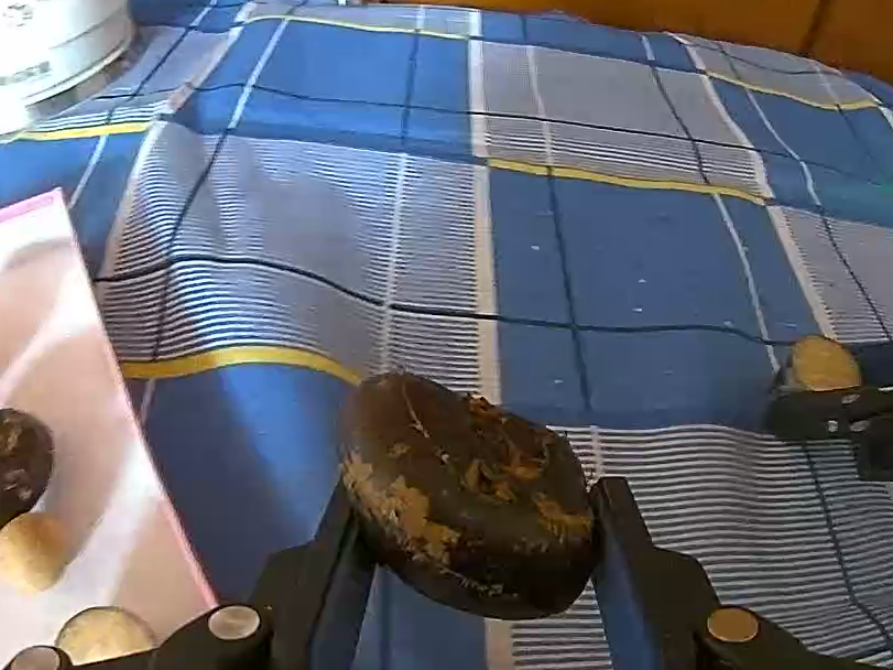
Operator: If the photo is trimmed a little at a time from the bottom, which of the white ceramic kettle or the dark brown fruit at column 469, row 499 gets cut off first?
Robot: The dark brown fruit.
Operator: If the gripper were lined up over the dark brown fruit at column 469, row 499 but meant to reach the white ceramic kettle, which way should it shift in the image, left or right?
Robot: Left.
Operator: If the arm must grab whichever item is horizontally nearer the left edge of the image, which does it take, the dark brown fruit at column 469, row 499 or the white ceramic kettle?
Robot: The white ceramic kettle.
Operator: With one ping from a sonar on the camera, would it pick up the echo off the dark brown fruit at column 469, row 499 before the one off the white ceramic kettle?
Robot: Yes.
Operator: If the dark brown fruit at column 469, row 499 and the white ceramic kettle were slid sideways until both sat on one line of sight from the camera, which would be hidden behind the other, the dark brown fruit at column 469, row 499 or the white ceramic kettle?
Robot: The white ceramic kettle.
